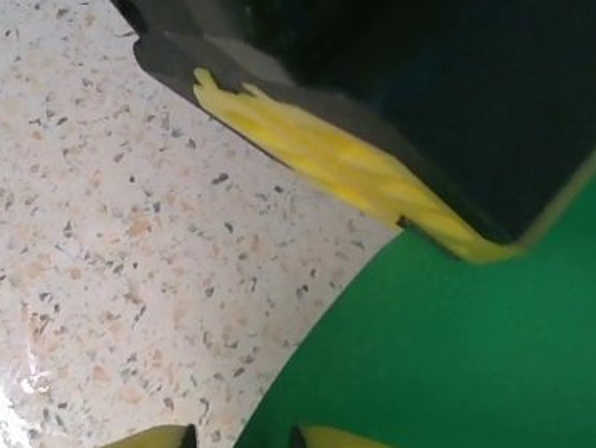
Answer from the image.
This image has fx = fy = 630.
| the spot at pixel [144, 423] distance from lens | 15.0 cm. |
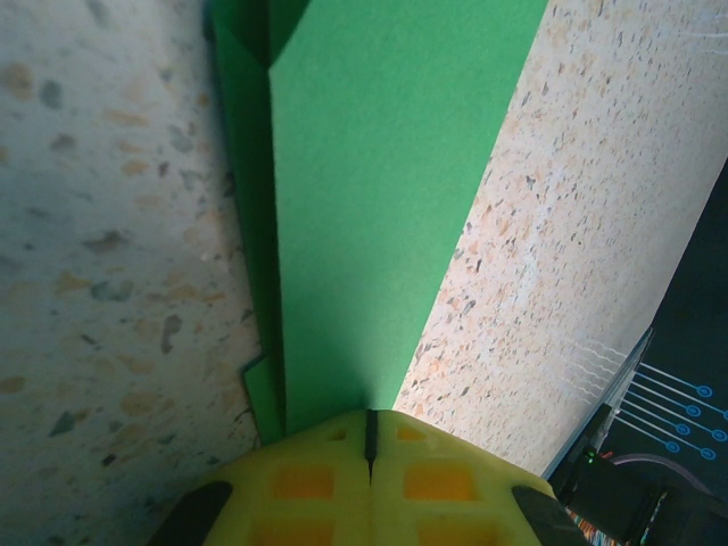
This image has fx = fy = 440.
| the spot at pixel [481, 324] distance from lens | 12.6 cm. |
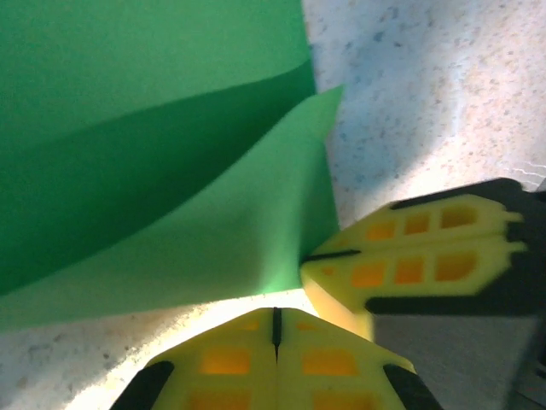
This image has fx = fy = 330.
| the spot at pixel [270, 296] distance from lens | 11.5 cm. |
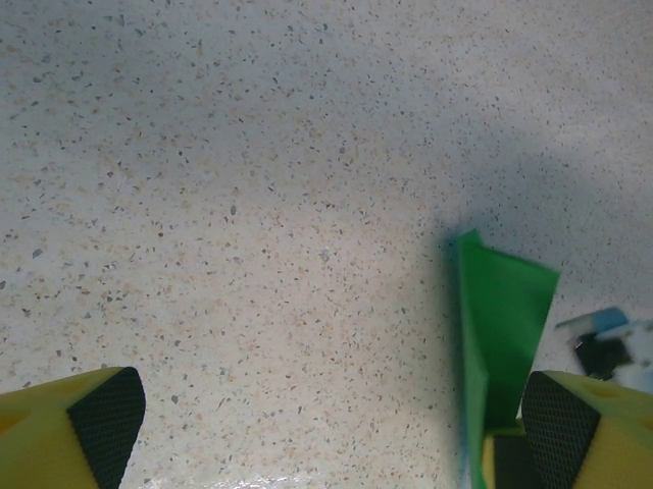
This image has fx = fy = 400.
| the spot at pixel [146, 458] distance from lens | 19.7 cm. |
